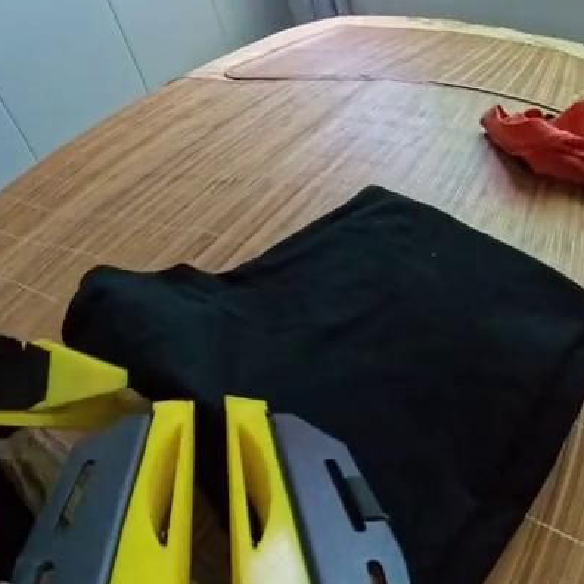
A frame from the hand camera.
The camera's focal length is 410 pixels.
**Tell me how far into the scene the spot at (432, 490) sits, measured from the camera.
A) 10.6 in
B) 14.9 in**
A

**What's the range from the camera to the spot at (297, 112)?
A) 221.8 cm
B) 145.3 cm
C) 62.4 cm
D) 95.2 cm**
D

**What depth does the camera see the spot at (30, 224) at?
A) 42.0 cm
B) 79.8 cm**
B

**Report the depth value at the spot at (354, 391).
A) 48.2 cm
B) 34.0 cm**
B

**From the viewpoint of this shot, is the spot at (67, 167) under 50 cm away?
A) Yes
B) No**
B

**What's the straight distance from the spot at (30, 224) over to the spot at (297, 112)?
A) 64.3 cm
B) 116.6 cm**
A

